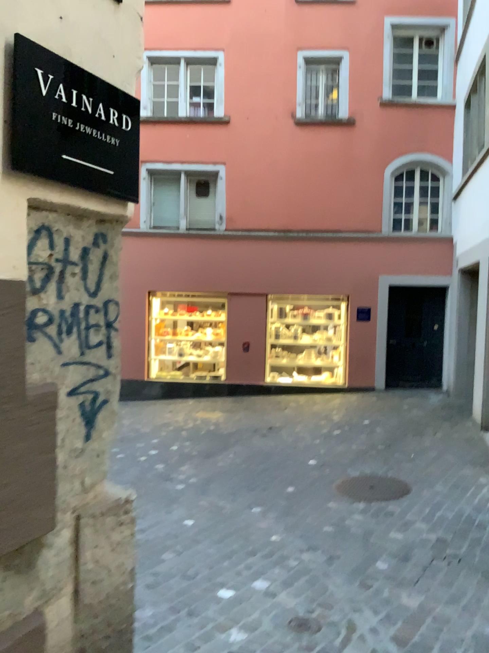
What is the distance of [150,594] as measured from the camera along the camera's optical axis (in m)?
3.15

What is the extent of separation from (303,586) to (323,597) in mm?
159

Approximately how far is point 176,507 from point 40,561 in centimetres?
301

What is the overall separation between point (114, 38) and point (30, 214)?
2.56ft

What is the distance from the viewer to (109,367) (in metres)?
2.18

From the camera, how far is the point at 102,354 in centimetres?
214

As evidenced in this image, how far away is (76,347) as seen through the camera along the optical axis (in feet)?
6.60

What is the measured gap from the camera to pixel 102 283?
211 centimetres

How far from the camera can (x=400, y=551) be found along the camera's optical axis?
3861mm

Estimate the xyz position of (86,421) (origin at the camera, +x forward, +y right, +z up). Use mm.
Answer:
(2082, -601, -388)

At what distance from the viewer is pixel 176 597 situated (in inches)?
123

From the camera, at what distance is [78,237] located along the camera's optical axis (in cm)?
199

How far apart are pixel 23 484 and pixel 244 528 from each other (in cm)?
284

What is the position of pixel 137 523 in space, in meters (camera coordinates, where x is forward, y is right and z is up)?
(4.40, -0.86, -1.64)

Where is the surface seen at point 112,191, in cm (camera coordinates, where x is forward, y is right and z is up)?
(201, -48, 47)

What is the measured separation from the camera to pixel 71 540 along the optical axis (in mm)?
2004

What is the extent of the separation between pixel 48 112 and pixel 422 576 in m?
3.39
